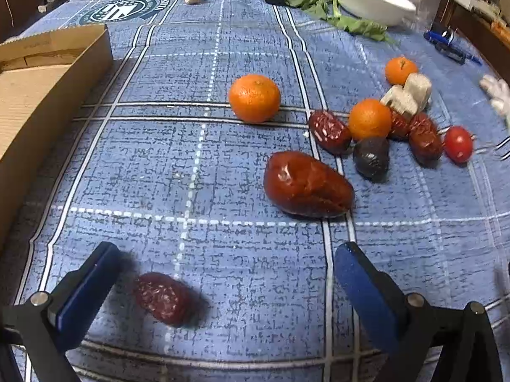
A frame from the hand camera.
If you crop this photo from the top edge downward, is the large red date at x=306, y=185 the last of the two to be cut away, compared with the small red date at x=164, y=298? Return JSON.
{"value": "no"}
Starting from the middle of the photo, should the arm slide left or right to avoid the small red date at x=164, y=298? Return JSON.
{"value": "right"}
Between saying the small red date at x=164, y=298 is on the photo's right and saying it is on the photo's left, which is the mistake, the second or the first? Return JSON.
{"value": "the first"}
